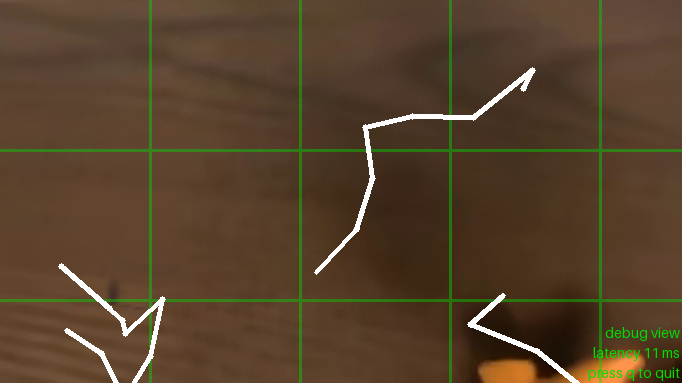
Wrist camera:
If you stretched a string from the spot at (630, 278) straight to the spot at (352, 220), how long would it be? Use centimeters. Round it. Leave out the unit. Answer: 16
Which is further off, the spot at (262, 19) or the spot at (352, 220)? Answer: spot at (262, 19)
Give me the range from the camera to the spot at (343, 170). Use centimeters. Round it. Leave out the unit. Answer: 47
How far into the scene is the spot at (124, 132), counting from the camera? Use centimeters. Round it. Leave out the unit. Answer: 49
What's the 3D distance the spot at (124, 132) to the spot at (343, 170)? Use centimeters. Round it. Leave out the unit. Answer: 15
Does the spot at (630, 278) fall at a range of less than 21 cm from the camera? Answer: No.
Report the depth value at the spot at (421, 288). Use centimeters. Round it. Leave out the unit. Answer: 43
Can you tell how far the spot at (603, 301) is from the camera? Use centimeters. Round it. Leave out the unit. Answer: 42
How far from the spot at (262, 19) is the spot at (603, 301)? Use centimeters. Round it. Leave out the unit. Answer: 29
